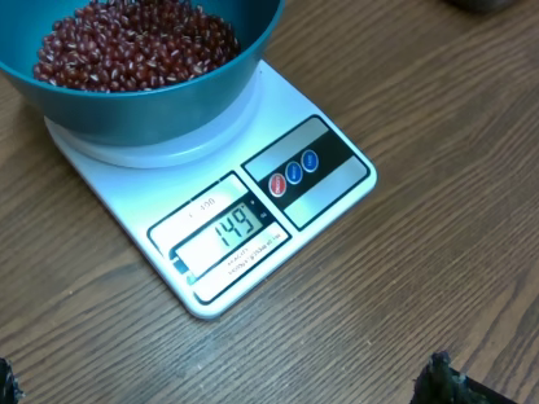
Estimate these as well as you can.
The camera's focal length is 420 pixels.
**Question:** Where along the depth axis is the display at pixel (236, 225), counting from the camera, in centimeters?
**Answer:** 24.9 centimeters

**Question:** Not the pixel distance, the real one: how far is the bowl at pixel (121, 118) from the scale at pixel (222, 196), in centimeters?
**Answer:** 8.0 centimeters

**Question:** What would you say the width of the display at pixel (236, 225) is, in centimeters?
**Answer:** 2.1 centimeters

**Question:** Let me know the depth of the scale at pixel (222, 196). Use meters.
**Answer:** 0.254 meters

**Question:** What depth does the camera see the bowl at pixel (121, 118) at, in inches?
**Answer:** 7.8 inches

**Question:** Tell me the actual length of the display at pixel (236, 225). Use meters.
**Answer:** 0.051 meters

